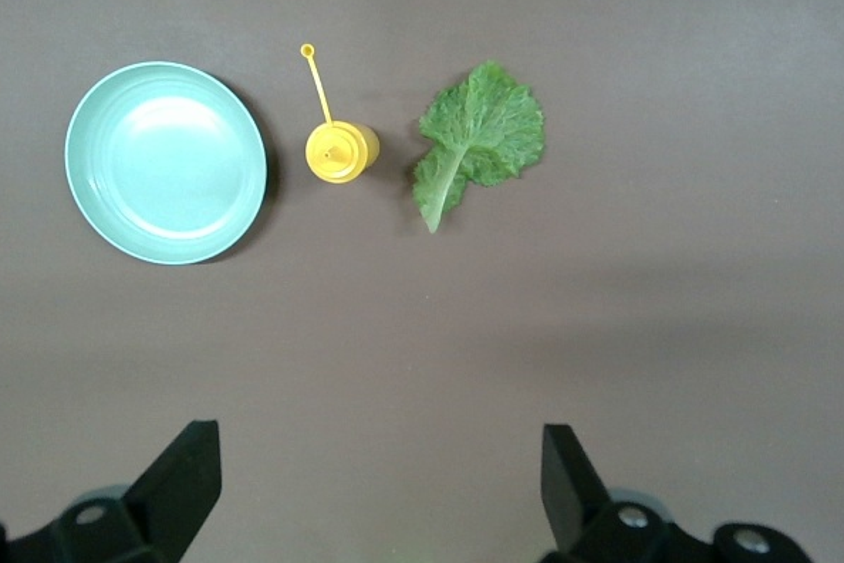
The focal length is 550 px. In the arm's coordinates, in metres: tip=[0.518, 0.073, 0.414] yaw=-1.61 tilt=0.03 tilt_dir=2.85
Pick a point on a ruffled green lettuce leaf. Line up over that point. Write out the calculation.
Ruffled green lettuce leaf: pixel (479, 138)
Going straight down, the gripper lands at: (411, 235)
Offset right in the picture ≈ 0.068 m
Offset up in the picture ≈ 0.099 m
Picture right, in the arm's axes = (cos(yaw), sin(yaw)) = (cos(-1.61), sin(-1.61)) = (-0.039, -0.999)
Picture up, in the arm's axes = (-sin(yaw), cos(yaw)) = (0.999, -0.039)
Move = offset right × picture right + offset up × picture up = 0.068 × (-0.039, -0.999) + 0.099 × (0.999, -0.039) = (0.096, -0.072) m
New position = tip + move = (0.518, 0.073) + (0.096, -0.072) = (0.614, 0.001) m
Distance to move = √(0.096² + (-0.072)²) = 0.120 m
Already lined up (within 0.02 m)? 0.120 ≥ 0.02, so no
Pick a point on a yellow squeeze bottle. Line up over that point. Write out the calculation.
Yellow squeeze bottle: pixel (341, 151)
Going straight down, the gripper lands at: (411, 235)
Offset right in the picture ≈ -0.048 m
Offset up in the picture ≈ 0.087 m
Picture right, in the arm's axes = (cos(yaw), sin(yaw)) = (cos(-1.61), sin(-1.61)) = (-0.039, -0.999)
Picture up, in the arm's axes = (-sin(yaw), cos(yaw)) = (0.999, -0.039)
Move = offset right × picture right + offset up × picture up = -0.048 × (-0.039, -0.999) + 0.087 × (0.999, -0.039) = (0.089, 0.045) m
New position = tip + move = (0.518, 0.073) + (0.089, 0.045) = (0.607, 0.118) m
Distance to move = √(0.089² + 0.045²) = 0.100 m
Already lined up (within 0.02 m)? 0.100 ≥ 0.02, so no
